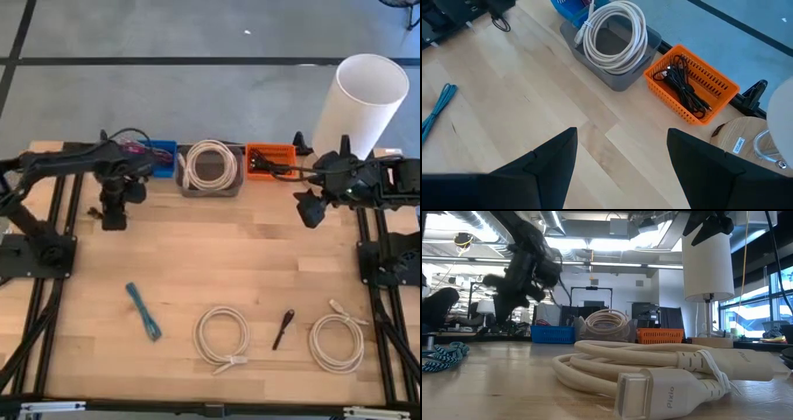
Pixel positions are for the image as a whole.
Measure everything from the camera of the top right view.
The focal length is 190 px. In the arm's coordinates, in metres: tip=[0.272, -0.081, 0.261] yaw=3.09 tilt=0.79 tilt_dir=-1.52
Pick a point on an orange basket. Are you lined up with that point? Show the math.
Orange basket: at (692, 84)
Going straight down, the gripper lands at: (626, 172)
Error right in the image: about 0.158 m
Error up in the image: about 0.187 m
Image right, in the arm's axes = (cos(yaw), sin(yaw)) = (cos(3.09), sin(3.09)) = (-0.999, 0.052)
Image up, in the arm's axes = (-sin(yaw), cos(yaw)) = (-0.052, -0.999)
Move = error right * image right + error up * image up = 0.158 * (-0.999, 0.052) + 0.187 * (-0.052, -0.999) = (-0.168, -0.179) m
New position = tip + move = (0.272, -0.081) + (-0.168, -0.179) = (0.104, -0.260) m
Distance to move = sqrt((-0.168)^2 + (-0.179)^2) = 0.245 m
Lined up (within 0.02 m)? 0.245 >= 0.02, so no
